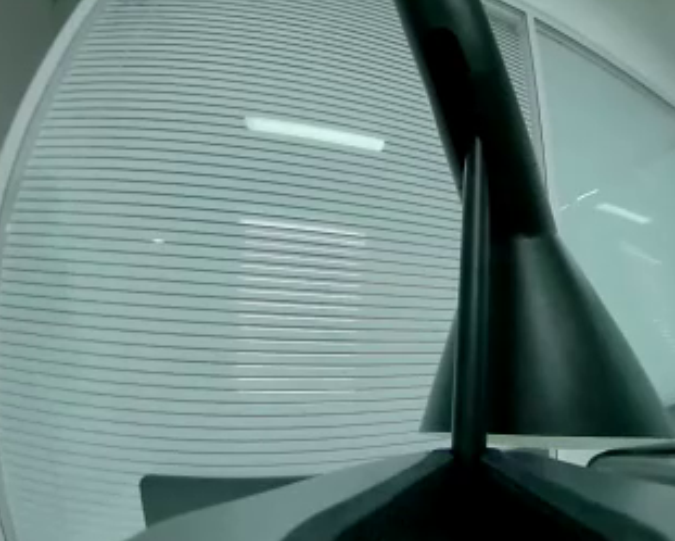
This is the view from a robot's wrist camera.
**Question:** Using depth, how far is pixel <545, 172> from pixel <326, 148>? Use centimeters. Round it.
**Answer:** 55 cm

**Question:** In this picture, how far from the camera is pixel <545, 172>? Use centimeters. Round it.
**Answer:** I'd say 71 cm.

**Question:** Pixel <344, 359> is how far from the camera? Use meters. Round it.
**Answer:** The depth is 0.59 m.

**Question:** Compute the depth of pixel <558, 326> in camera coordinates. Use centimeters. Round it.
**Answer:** 10 cm from the camera.

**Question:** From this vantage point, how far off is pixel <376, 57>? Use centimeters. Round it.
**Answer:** Estimated at 73 cm.

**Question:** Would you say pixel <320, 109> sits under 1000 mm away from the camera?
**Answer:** yes

